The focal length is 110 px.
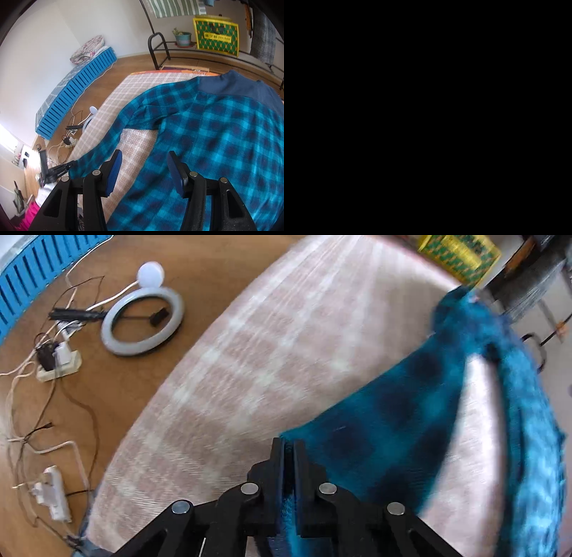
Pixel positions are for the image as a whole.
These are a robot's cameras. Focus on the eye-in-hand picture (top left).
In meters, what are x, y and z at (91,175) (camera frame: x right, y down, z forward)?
(-0.040, 0.040, 0.069)

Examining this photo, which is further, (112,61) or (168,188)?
(112,61)

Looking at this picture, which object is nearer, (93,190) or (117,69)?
(93,190)

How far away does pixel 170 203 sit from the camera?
155mm

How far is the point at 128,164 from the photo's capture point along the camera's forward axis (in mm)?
268

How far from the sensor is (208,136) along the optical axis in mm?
200

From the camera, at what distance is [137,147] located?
28.6 cm

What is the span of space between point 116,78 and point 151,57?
21.77 inches

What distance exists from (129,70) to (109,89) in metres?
0.364

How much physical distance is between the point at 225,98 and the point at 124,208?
0.361 metres

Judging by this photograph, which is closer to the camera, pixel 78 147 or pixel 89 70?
pixel 78 147

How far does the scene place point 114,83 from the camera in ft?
3.913

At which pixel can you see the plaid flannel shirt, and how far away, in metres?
(222, 135), 0.181 metres

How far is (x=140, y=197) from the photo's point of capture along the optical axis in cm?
18.3

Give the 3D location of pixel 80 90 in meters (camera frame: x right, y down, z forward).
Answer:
(-0.940, -0.490, 1.381)

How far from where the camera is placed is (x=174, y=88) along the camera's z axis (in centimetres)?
32.1

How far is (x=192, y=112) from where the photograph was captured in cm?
25.2

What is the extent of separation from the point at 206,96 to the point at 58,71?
2520 millimetres
